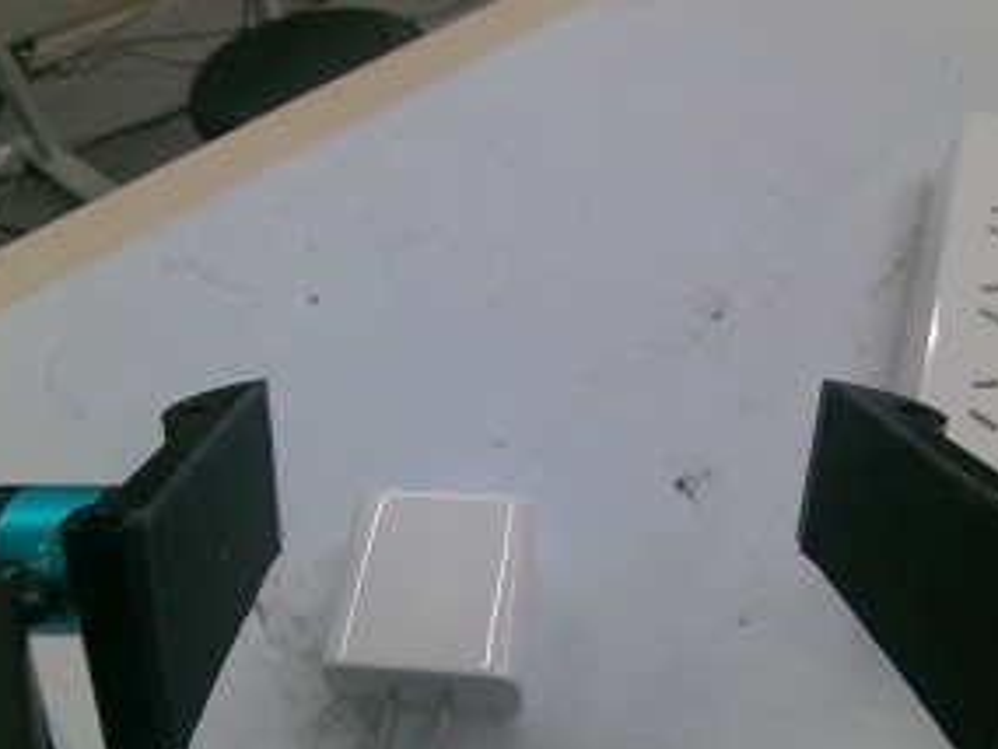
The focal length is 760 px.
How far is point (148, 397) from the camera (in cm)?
26.8
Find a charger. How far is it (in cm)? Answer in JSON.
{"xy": [432, 596], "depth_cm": 17.9}
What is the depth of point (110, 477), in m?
0.246
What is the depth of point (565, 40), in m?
0.416
